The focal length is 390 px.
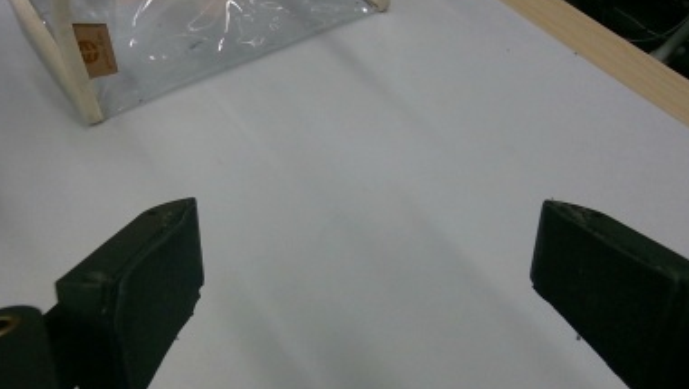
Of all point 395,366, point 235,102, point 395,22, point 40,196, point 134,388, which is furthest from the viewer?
point 395,22

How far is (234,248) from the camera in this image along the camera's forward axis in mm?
211

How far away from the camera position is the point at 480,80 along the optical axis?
303 mm

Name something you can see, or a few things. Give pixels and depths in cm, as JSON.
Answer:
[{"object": "bag", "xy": [176, 31], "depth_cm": 29.4}]

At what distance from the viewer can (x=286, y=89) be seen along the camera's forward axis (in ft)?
0.904

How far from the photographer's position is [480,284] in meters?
0.217

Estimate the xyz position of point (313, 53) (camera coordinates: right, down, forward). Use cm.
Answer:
(-2.4, -10.8, 29.9)

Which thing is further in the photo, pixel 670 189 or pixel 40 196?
pixel 670 189

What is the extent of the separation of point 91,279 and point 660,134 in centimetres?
36.1

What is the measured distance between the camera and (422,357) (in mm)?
194

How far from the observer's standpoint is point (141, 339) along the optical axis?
0.217ft

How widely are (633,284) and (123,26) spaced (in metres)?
0.342

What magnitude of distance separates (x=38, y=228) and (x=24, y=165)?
4.6 centimetres

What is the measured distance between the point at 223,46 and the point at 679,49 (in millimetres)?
1634

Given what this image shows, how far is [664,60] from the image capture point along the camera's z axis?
4.410ft

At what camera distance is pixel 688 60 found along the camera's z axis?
135.1 centimetres

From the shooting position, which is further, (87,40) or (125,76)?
(125,76)

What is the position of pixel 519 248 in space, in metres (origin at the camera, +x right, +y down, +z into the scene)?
(0.102, 0.032, 0.231)
